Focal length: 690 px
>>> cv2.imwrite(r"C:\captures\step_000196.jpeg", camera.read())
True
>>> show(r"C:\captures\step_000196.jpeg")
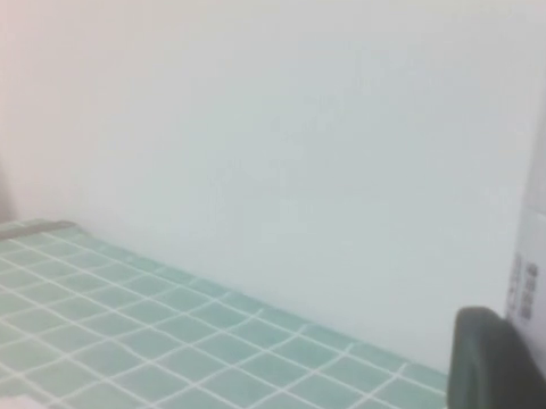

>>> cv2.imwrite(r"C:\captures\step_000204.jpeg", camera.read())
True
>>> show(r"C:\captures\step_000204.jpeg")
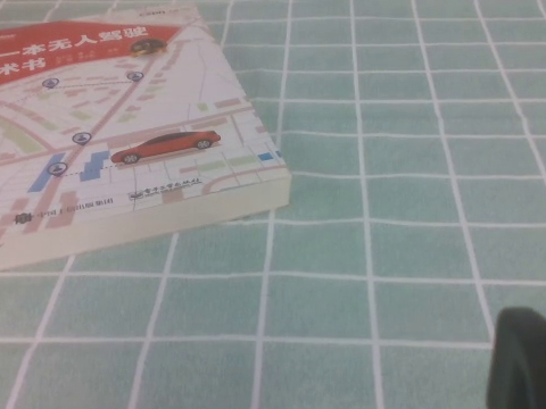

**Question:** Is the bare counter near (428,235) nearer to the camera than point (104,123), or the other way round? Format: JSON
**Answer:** {"estimate": "bare counter near (428,235)"}

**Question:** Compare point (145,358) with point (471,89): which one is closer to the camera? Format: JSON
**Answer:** {"estimate": "point (145,358)"}

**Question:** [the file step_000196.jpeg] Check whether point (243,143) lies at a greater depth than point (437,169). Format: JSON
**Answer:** {"estimate": true}

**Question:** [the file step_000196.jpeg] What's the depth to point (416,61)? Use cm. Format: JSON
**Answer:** {"estimate_cm": 49.5}

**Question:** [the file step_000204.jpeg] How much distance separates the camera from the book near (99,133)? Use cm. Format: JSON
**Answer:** {"estimate_cm": 41.1}

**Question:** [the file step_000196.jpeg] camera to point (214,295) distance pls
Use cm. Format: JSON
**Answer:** {"estimate_cm": 65.7}

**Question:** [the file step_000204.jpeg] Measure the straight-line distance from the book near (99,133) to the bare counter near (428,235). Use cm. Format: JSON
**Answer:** {"estimate_cm": 20.1}

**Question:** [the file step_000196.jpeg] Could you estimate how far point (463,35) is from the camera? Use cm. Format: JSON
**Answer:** {"estimate_cm": 47.0}

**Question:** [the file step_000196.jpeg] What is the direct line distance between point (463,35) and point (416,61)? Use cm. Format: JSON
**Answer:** {"estimate_cm": 3.8}

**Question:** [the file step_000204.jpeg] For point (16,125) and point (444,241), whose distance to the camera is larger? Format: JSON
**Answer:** {"estimate": "point (16,125)"}

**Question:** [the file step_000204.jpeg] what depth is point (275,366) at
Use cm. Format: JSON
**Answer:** {"estimate_cm": 28.6}

